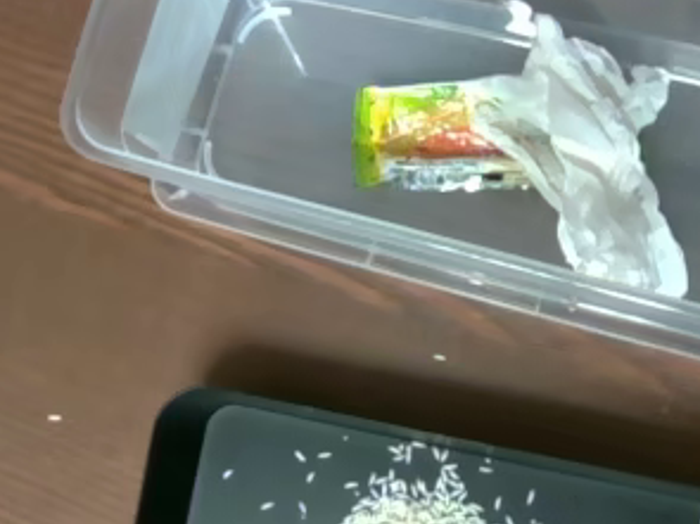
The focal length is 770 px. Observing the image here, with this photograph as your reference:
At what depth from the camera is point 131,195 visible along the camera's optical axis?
42.2 cm

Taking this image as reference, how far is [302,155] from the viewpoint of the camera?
40.1 cm

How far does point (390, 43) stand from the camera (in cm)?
40.3

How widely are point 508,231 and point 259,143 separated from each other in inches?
5.38

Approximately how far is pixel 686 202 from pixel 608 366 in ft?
0.280

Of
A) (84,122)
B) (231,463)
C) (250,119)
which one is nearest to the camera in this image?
(84,122)

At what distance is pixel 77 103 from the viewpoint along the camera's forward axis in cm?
31.7

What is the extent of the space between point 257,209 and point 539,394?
0.528ft

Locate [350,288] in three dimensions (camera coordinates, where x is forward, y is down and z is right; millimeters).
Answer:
(389, 14, 0)

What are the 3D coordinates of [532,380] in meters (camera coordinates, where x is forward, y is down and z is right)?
(0.363, 0.057, 0.087)

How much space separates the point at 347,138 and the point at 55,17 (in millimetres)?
192

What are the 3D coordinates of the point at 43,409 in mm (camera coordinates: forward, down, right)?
(410, 79, -165)

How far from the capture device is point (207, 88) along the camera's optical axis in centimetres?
41.1

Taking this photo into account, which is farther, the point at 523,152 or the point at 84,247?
the point at 84,247

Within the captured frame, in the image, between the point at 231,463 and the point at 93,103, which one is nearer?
the point at 93,103

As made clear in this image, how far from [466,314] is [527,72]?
116 millimetres

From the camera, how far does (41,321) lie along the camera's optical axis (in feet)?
1.376

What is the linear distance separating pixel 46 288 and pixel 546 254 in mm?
266

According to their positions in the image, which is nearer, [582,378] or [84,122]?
[84,122]

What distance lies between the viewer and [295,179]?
40.0cm

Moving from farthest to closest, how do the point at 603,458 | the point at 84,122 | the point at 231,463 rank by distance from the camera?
the point at 231,463 → the point at 603,458 → the point at 84,122

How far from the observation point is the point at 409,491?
361 mm

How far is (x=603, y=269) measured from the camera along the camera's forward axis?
33.2 centimetres
